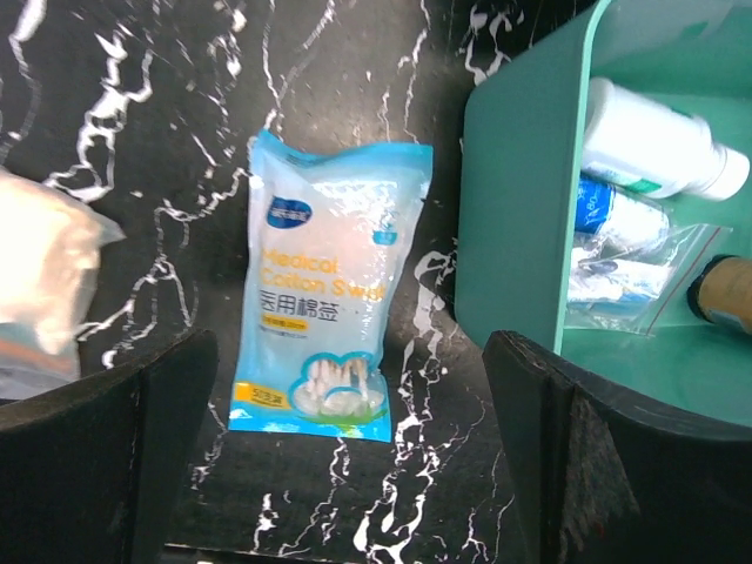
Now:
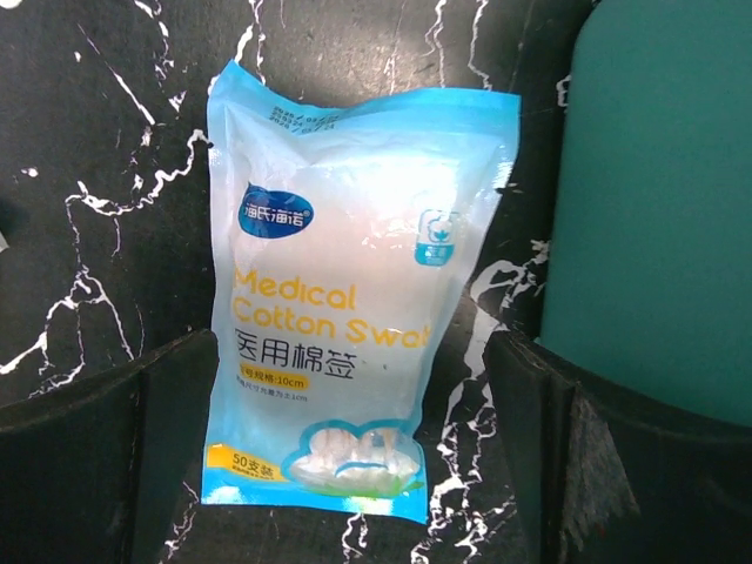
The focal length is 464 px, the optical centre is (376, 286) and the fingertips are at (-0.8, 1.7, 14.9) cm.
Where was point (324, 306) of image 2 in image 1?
[318, 271]
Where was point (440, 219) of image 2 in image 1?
[387, 216]
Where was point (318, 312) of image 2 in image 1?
[314, 276]
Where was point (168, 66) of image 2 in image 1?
[226, 132]
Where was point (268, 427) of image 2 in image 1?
[280, 361]
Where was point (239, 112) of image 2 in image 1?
[269, 156]
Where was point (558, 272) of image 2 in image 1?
[465, 258]
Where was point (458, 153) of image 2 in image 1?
[396, 178]
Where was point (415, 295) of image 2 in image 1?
[374, 264]
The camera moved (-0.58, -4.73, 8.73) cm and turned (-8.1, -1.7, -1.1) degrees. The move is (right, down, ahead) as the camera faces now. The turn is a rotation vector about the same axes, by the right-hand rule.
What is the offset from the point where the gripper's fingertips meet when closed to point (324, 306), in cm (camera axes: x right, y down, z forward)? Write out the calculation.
In image 1: (318, 271)
Lens distortion: small
Without the rotation = (318, 271) rotated by (8.1, 1.7, 1.1) degrees = (332, 204)
Disparity in y = 204 - 306 = -102 px
Pixels from centre = 204 - 286 = -82 px
Depth = (focal length * move down - pixels from centre * move ahead) / disparity = (464 * (-4.73) - (-82) * 8.73) / (-102) = (-2194.72 - (-715.86)) / (-102) = -1478.86 / (-102) = 14.5 cm
Right of the camera = (x - centre x) * depth / focal length = (324 - 376) * 14.5 / 464 = -1.6 cm
Down from the camera = (y - centre y) * depth / focal length = (306 - 286) * 14.5 / 464 = 0.6 cm
From the fingertips = (right, down, depth) - fingertips = (-1.6, 0.6, 14.5) - (-0.8, 1.7, 14.9) = (-0.8, -1.1, -0.4) cm
If I closed now, would that point be between the fingertips? maybe
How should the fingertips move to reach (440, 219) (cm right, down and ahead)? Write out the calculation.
In image 1: (387, 216)
Lens distortion: small
Without the rotation = (387, 216) rotated by (8.1, 1.7, 1.1) degrees = (403, 147)
Disparity in y = 147 - 219 = -72 px
Pixels from centre = 147 - 286 = -139 px
Depth = (focal length * move down - pixels from centre * move ahead) / disparity = (464 * (-4.73) - (-139) * 8.73) / (-72) = (-2194.72 - (-1213.47)) / (-72) = -981.25 / (-72) = 13.6 cm
Right of the camera = (x - centre x) * depth / focal length = (440 - 376) * 13.6 / 464 = 1.9 cm
Down from the camera = (y - centre y) * depth / focal length = (219 - 286) * 13.6 / 464 = -2.0 cm
From the fingertips = (right, down, depth) - fingertips = (1.9, -2.0, 13.6) - (-0.8, 1.7, 14.9) = (2.7, -3.7, -1.3) cm
If I closed now, would that point be between the fingertips? no
